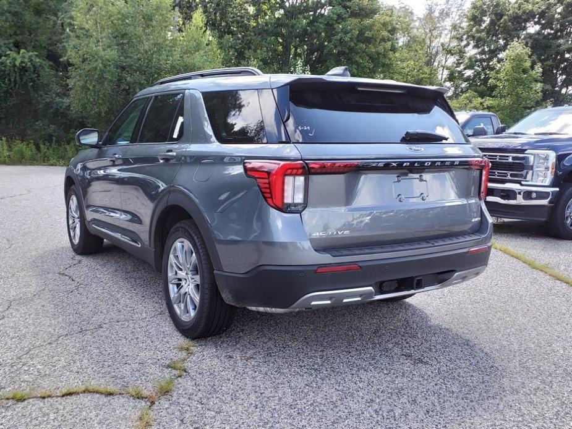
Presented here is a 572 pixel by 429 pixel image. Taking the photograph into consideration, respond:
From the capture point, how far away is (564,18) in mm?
35531

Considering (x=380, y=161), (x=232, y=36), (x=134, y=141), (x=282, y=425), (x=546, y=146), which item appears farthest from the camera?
(x=232, y=36)

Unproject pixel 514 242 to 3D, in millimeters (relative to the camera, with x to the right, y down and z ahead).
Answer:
(3252, 401, 7480)

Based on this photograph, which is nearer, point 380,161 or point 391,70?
point 380,161

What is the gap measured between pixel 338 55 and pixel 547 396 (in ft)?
107

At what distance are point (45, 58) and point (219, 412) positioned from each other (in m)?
28.5

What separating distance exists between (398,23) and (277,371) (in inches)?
1409

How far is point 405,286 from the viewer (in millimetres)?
3326

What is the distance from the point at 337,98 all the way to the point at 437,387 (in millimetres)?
1881

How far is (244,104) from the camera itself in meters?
3.46

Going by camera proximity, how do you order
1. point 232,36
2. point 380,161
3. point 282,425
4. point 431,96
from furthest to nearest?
point 232,36 > point 431,96 > point 380,161 > point 282,425

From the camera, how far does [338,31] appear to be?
31.9 m

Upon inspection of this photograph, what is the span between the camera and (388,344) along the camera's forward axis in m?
3.72

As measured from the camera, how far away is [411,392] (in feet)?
9.93

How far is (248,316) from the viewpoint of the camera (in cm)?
420

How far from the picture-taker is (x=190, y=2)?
106ft

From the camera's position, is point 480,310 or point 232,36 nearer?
point 480,310

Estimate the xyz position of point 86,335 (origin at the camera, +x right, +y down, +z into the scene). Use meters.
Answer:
(-1.44, 0.87, 3.78)

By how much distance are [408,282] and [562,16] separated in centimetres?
3943

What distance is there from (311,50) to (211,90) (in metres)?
32.3

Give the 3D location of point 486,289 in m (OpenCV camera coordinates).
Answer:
(1.96, 0.74, 5.14)

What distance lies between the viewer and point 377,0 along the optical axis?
107 feet

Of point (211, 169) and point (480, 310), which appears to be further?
point (480, 310)
